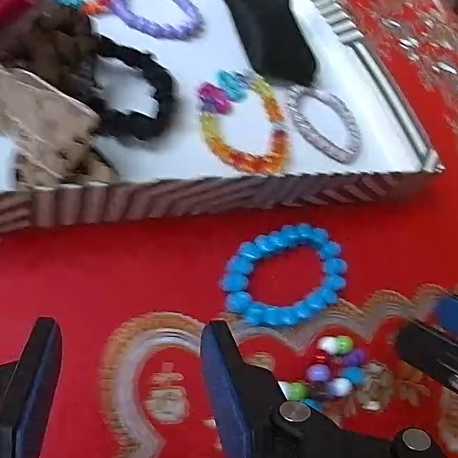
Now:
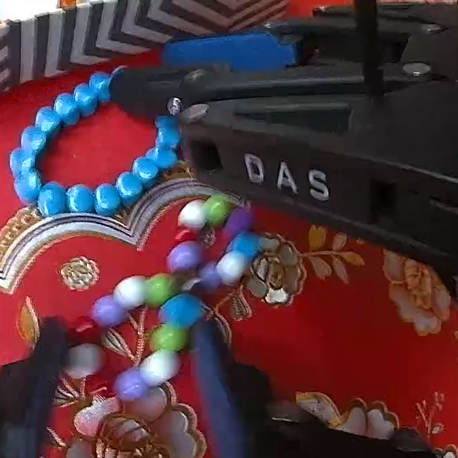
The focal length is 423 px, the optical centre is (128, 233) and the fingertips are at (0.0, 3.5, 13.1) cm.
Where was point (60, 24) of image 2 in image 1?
[293, 182]
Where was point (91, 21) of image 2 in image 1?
[311, 184]
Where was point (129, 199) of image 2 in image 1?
[301, 320]
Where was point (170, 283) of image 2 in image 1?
[306, 389]
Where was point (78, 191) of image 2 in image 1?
[269, 307]
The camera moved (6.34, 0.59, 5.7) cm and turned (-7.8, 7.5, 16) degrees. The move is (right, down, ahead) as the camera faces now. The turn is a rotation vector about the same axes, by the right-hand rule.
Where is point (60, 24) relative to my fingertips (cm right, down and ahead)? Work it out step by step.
Match in image 1: (293, 182)
Lens distortion: too large to triangulate
Depth ≈ 13.3 cm
Right of the camera ≈ -2.4 cm
Down from the camera ≈ -7.3 cm
Offset = (right, down, depth) - fingertips = (-2.4, -7.3, 13.3) - (0.0, 3.5, 13.1) = (-2.4, -10.8, 0.2) cm
Between the fingers? no
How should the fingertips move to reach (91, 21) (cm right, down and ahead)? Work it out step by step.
Match in image 1: (311, 184)
Lens distortion: too large to triangulate
Depth ≈ 13.9 cm
Right of the camera ≈ -1.3 cm
Down from the camera ≈ -7.7 cm
Offset = (right, down, depth) - fingertips = (-1.3, -7.7, 13.9) - (0.0, 3.5, 13.1) = (-1.3, -11.2, 0.8) cm
Between the fingers? no
